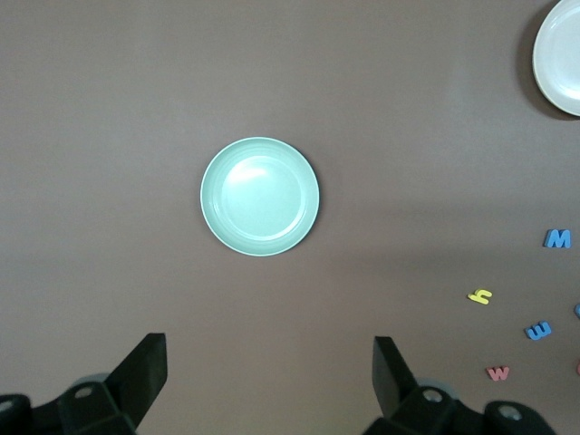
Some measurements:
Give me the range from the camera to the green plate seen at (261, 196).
60.8 centimetres
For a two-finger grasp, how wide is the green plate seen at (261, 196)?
20.0 centimetres
